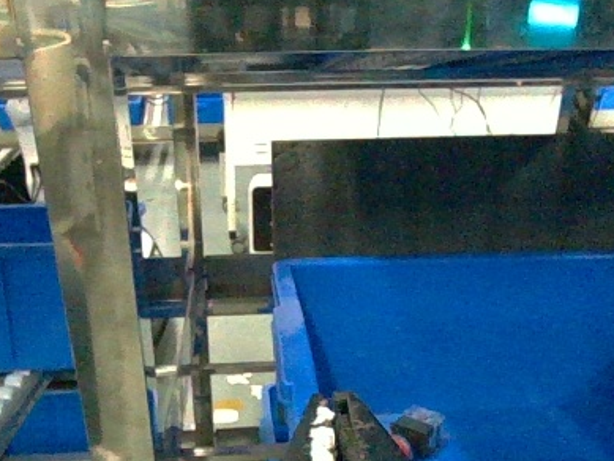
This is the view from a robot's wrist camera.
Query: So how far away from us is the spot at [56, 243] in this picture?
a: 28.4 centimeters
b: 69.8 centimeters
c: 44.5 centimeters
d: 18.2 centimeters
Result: a: 28.4 centimeters
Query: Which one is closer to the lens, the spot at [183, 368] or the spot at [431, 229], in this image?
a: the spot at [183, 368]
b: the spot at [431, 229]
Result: b: the spot at [431, 229]
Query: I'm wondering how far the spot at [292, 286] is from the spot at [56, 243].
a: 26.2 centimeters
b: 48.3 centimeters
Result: a: 26.2 centimeters
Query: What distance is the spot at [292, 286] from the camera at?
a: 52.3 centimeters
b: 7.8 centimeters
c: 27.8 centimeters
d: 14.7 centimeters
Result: a: 52.3 centimeters
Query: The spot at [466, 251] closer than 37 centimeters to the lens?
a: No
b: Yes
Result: a: No
